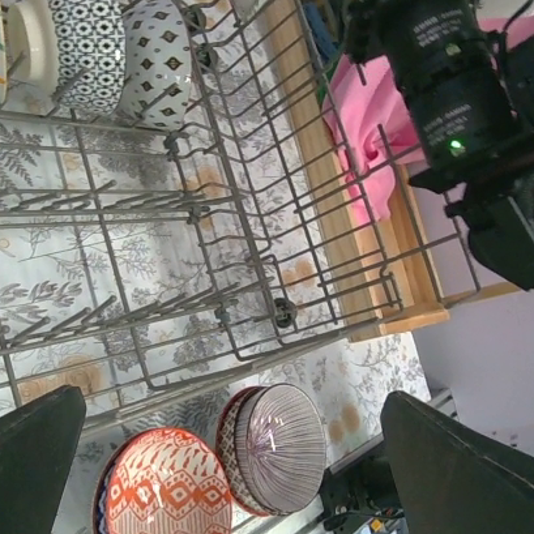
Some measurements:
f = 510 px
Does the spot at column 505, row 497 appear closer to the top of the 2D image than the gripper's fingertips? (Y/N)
N.
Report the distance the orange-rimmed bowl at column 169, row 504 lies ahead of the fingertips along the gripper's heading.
5.7 cm from the fingertips.
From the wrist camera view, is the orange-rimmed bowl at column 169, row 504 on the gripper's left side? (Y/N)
Y
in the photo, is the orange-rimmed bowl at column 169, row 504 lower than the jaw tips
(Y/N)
Y.
